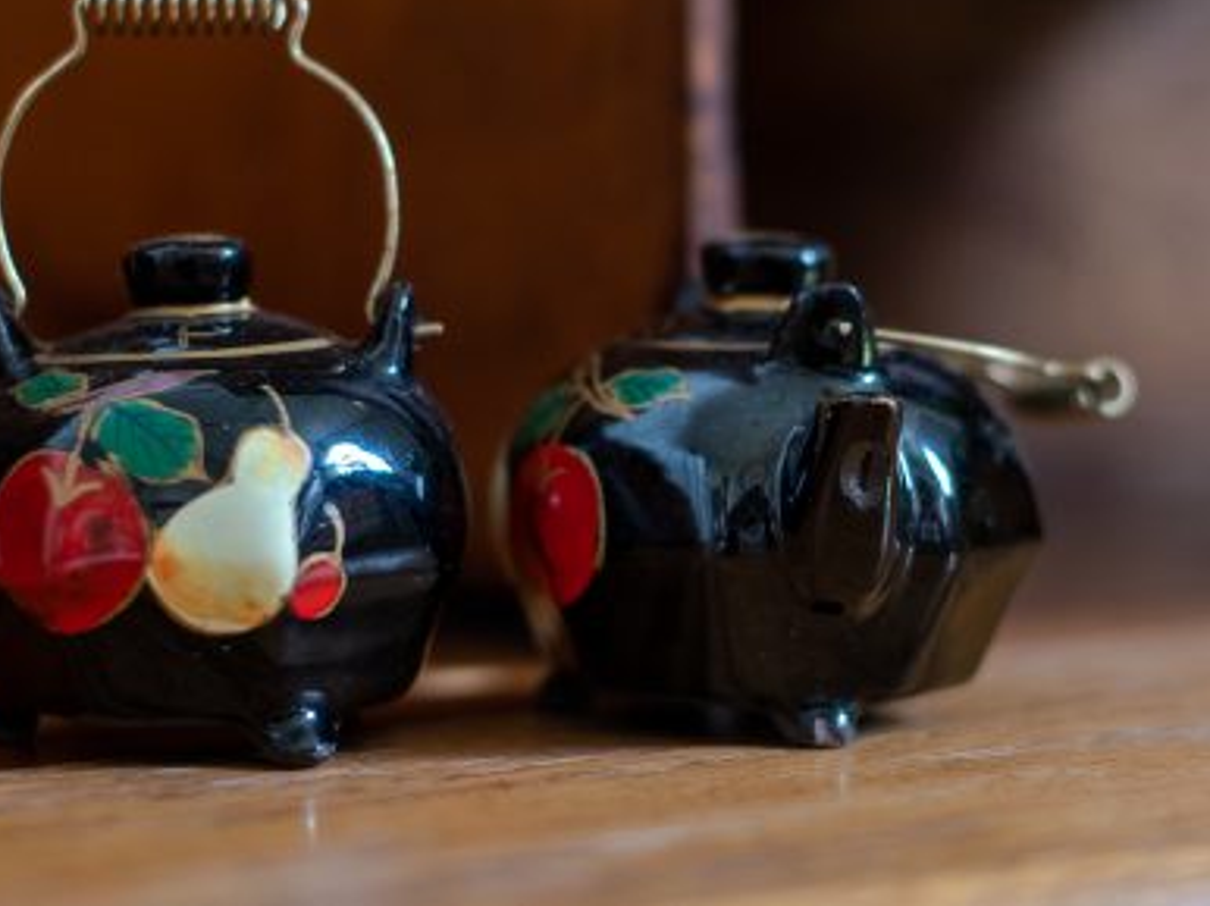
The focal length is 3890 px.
Operator: How far is the teapot handle loop @ (192, 20) from me, looking through this camera?
Robot: 39 cm
